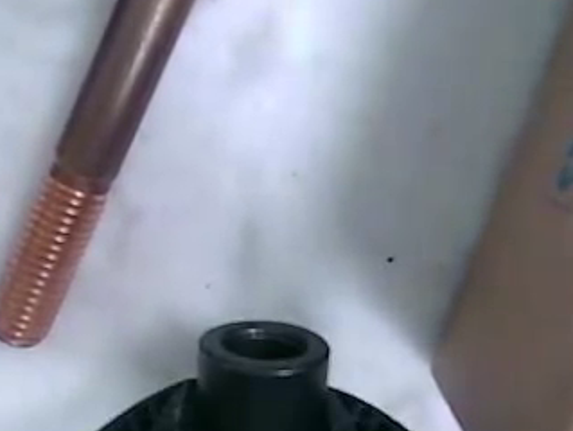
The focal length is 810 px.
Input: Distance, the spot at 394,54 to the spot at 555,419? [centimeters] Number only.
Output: 6.2
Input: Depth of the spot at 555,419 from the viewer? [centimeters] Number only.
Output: 8.8
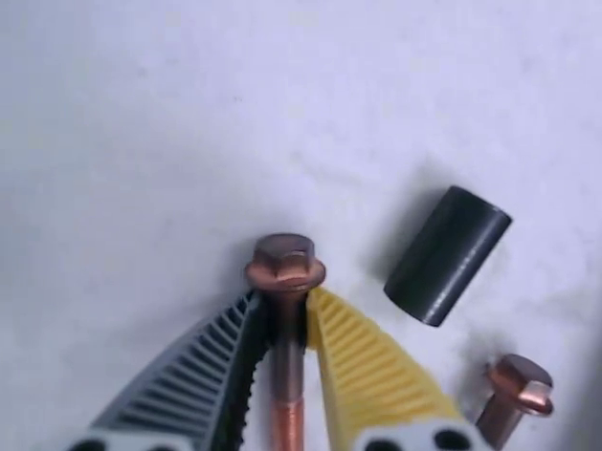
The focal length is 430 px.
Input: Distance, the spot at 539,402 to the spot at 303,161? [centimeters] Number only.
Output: 10.9
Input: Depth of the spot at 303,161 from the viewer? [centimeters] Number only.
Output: 13.4
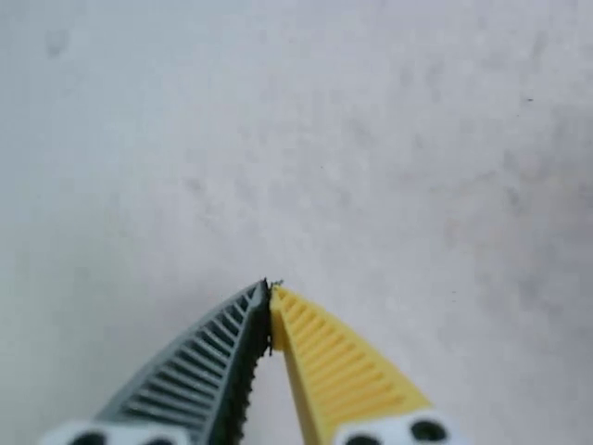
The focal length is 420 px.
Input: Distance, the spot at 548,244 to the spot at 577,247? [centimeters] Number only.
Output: 1.0
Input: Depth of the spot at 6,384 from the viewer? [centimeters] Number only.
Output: 20.6
